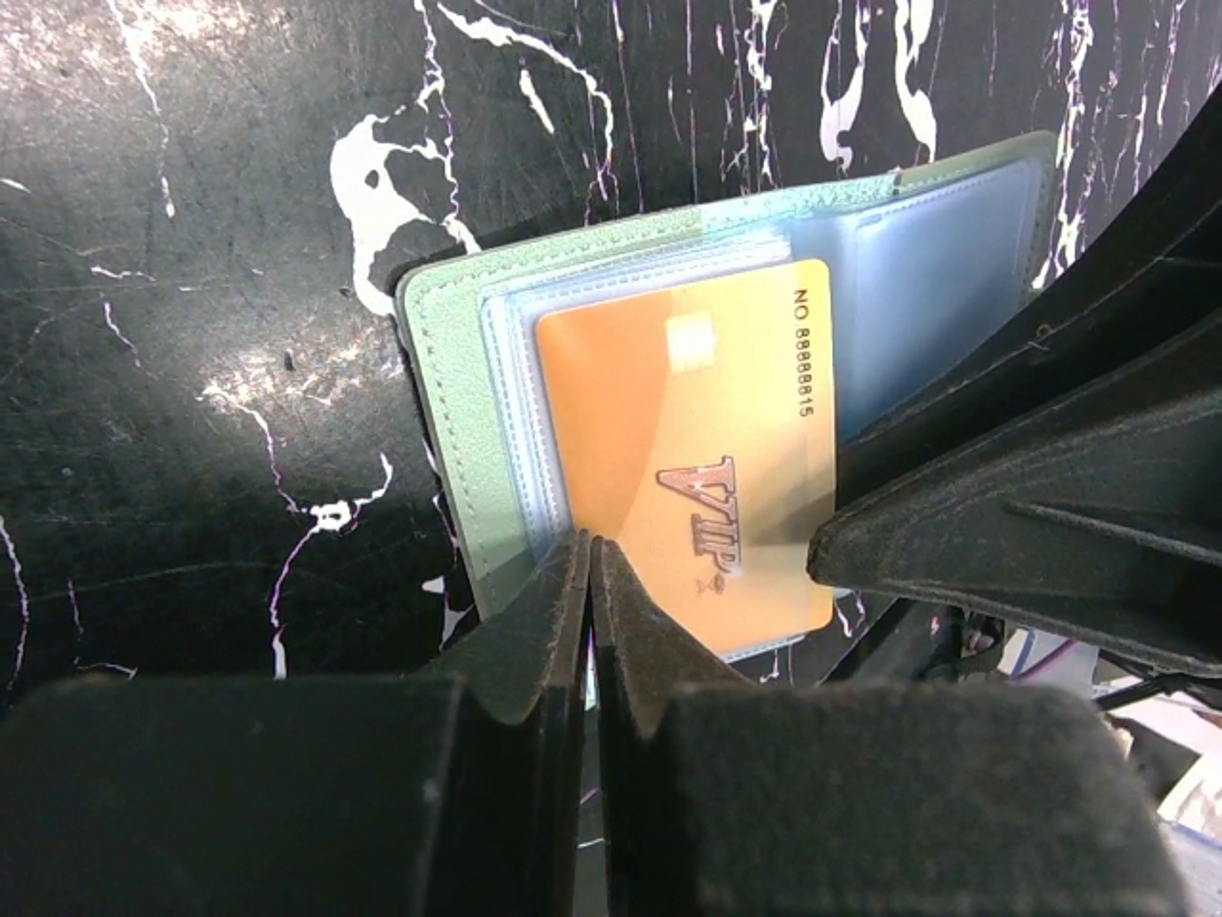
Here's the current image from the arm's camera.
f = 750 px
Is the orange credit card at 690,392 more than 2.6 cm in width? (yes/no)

yes

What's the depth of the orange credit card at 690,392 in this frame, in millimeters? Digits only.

139

